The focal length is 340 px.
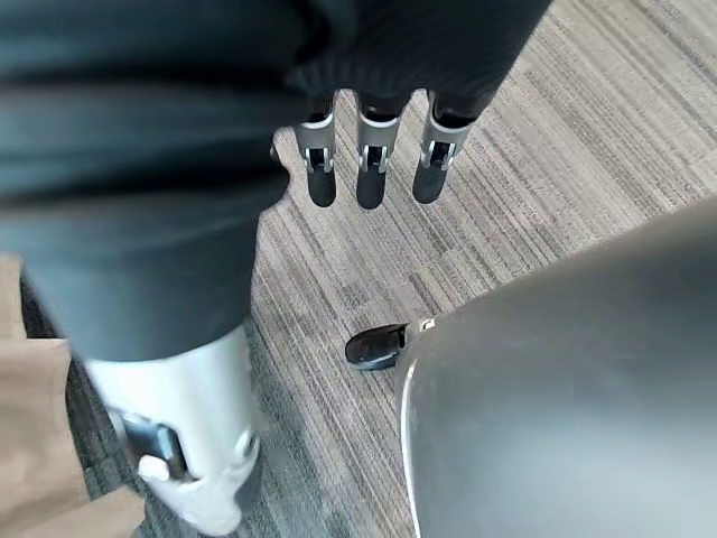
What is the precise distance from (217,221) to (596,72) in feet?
2.57

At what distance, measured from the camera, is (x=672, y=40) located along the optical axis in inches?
22.33

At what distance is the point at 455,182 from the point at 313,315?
13.28 inches

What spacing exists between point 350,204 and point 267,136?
0.57 m

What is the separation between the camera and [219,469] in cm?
7.0

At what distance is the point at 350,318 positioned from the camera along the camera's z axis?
56.6 cm

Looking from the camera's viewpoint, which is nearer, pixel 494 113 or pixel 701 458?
pixel 701 458

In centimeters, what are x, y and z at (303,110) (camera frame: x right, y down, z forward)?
(-0.8, -2.9, 5.8)

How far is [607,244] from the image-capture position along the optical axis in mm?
102

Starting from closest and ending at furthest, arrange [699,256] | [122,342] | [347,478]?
[122,342]
[699,256]
[347,478]

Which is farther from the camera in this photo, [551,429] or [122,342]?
[551,429]

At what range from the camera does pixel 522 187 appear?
563mm

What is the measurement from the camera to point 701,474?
61 millimetres

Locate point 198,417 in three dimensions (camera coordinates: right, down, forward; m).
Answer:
(-0.028, 0.025, 0.063)

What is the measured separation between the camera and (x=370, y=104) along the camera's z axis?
135mm

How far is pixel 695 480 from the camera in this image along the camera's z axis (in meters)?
0.06

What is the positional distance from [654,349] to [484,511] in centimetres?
6.2

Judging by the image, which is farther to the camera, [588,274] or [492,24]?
[588,274]

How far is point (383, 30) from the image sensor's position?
0.177ft

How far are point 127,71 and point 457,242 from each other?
561mm

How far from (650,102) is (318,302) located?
646 mm

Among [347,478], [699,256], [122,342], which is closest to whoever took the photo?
[122,342]

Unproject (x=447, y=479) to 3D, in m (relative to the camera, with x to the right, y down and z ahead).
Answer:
(0.031, 0.063, 0.107)
